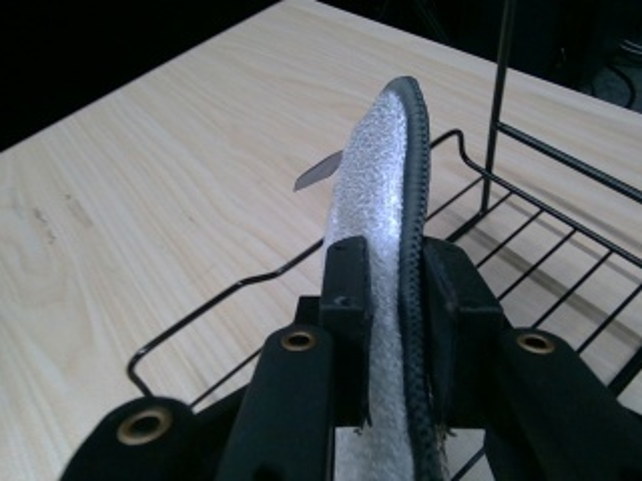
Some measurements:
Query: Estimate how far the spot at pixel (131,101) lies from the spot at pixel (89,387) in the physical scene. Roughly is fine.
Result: It comes to 28 centimetres.
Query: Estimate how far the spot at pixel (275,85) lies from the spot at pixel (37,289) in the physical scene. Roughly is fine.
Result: It comes to 24 centimetres.
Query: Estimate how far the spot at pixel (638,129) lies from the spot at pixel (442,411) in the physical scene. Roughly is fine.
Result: It comes to 28 centimetres.
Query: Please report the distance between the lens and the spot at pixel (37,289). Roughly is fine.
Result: Somewhere near 29 centimetres.
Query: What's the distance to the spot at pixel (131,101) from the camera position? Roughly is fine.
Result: The spot at pixel (131,101) sits about 42 centimetres away.
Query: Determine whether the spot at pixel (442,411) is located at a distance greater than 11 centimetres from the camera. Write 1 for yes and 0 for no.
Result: 0
